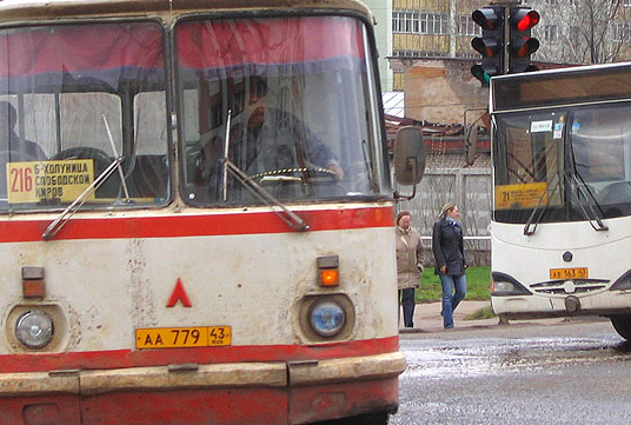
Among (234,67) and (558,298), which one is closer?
(234,67)

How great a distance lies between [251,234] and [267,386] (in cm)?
73

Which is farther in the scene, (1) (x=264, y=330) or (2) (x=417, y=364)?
(2) (x=417, y=364)

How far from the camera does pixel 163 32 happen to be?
8.35 meters

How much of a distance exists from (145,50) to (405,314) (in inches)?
583

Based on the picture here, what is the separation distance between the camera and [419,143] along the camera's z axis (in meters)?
9.16

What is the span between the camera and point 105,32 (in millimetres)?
8380

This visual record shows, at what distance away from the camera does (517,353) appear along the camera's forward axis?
1633 centimetres

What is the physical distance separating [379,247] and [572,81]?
8.21 m

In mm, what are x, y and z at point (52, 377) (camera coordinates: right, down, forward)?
(-1239, 776, 8071)

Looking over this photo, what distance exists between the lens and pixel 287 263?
26.8 ft

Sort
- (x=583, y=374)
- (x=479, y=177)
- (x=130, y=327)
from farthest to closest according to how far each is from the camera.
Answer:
(x=479, y=177), (x=583, y=374), (x=130, y=327)

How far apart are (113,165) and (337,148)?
1096 millimetres

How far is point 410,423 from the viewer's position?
10.8 m

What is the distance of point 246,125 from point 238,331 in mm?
1009

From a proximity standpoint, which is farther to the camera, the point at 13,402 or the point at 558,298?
the point at 558,298

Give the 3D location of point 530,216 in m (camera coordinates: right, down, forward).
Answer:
(2.08, 0.04, 16.24)

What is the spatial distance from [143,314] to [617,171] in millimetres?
8522

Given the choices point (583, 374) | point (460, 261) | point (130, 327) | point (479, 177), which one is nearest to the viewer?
point (130, 327)

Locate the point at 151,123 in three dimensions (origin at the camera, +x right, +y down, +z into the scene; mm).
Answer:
(-801, -437, 8276)

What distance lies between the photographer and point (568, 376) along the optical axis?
44.7ft

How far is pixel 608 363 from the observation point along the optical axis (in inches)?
584

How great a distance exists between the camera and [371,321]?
8.27m
